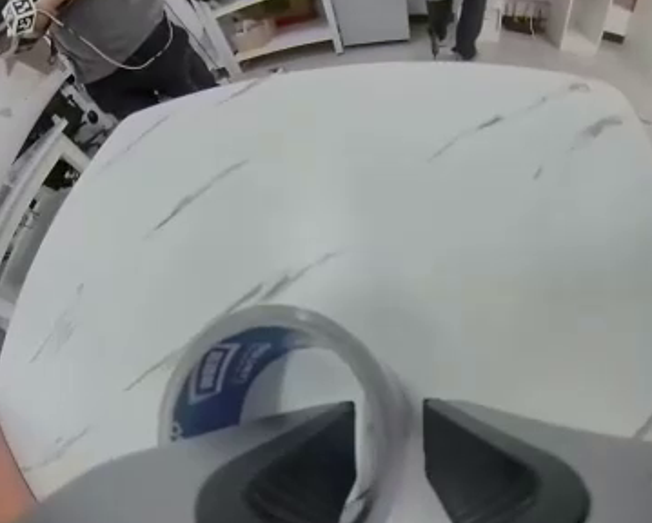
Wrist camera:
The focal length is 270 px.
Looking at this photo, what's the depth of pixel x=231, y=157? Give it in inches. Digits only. 9.1
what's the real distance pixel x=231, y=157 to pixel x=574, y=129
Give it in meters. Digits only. 0.277
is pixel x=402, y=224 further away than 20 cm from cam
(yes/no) No.
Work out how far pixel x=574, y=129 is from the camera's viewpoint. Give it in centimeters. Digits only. 13.9
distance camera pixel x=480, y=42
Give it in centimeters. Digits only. 149.0
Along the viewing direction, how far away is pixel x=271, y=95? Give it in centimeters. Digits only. 26.4
